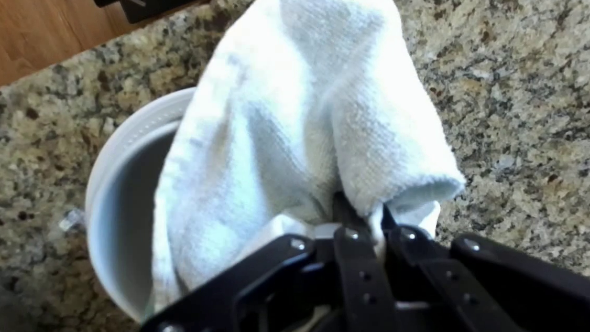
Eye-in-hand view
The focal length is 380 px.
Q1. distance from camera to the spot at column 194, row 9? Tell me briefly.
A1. It's about 236 millimeters away.

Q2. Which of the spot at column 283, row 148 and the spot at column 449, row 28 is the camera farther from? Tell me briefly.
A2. The spot at column 449, row 28 is the farther one.

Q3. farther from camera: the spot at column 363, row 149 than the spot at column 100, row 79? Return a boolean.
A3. false

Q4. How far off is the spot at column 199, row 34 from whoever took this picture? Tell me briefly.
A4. That's 239 millimeters.

